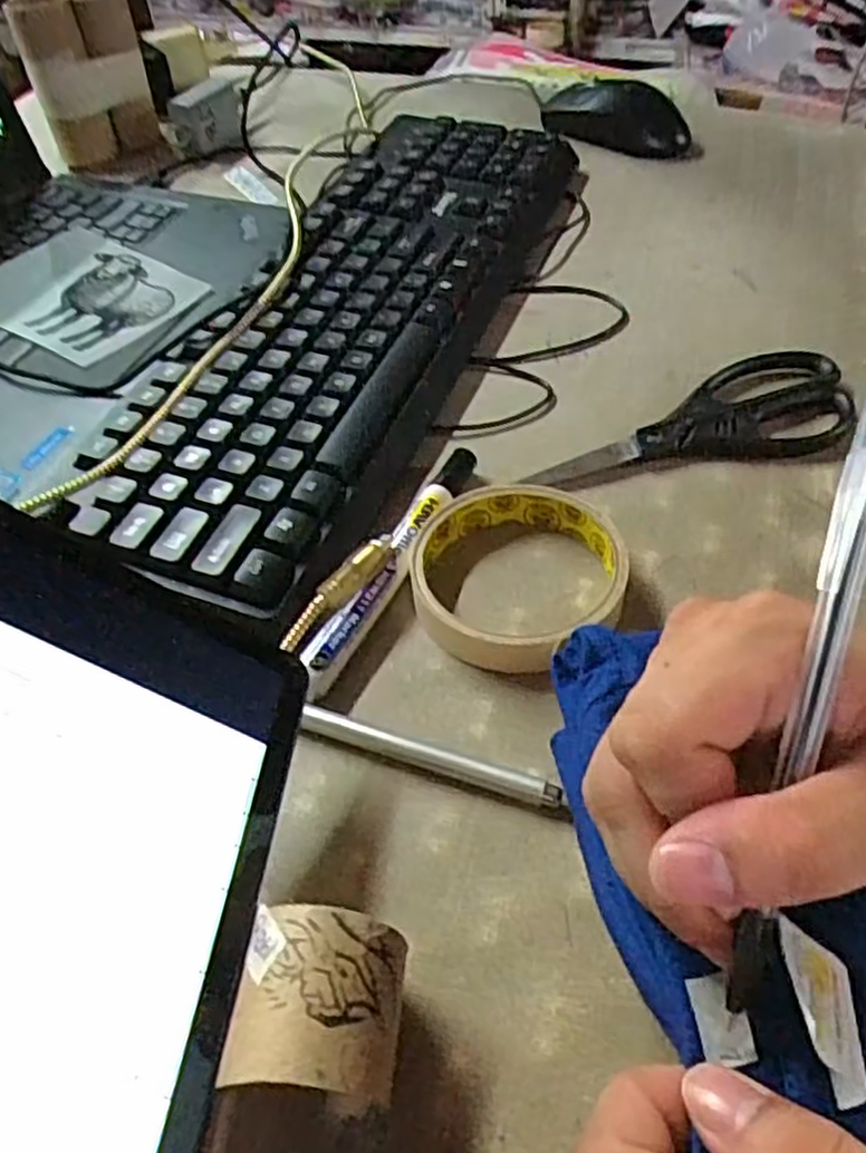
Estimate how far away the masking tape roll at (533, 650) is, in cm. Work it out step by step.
Edges: (409, 579), (629, 579)
Actual size parallel to the image plane ≈ 8.8 cm
Size in pixels = 629 − 409 = 220 px
Focal length ≈ 790 px
Distance from the camera = focal length × actual size / size in pixels = 790 × 8.8 / 220 = 31.6 cm
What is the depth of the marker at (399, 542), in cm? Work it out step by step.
Edges: (472, 453), (309, 668)
Actual size parallel to the image plane ≈ 11.2 cm
Size in pixels = √((472 − 309)² + (668 − 453)²) = 270 px
Distance from the camera = focal length × actual size / size in pixels = 790 × 11.2 / 270 = 32.8 cm
